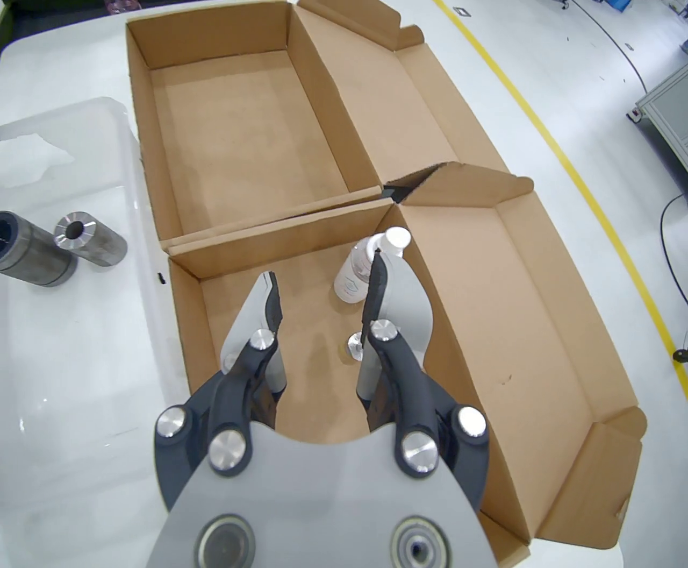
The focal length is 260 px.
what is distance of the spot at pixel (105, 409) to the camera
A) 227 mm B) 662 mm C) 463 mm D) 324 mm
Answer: A)
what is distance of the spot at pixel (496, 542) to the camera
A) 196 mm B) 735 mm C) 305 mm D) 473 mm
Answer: A)
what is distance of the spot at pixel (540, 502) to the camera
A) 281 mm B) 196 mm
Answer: B)
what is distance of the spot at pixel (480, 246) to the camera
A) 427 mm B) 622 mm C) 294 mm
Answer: C)
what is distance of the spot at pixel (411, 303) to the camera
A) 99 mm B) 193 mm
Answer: A)
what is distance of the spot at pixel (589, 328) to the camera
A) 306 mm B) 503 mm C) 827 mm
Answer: A)
